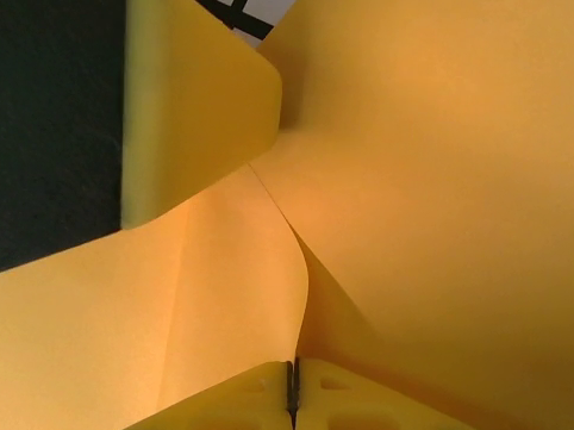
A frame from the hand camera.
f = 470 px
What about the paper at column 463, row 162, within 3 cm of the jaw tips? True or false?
false
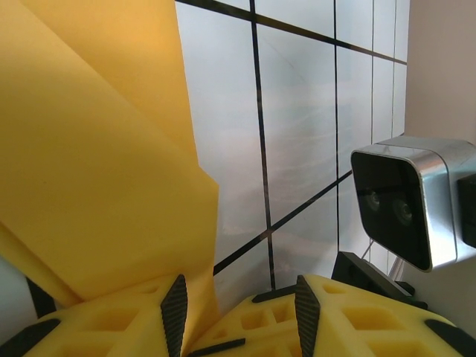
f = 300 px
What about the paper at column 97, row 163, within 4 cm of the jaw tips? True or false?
false
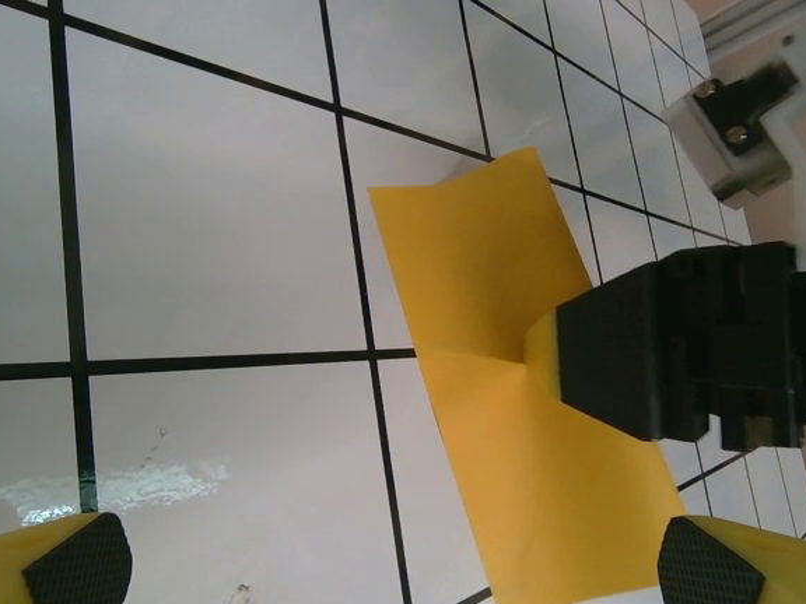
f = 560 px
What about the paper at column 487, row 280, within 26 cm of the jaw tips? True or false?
true
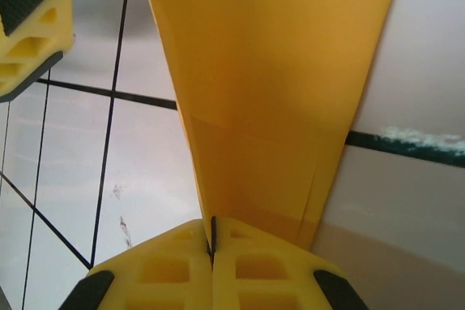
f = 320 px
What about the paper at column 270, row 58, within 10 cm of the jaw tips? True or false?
true
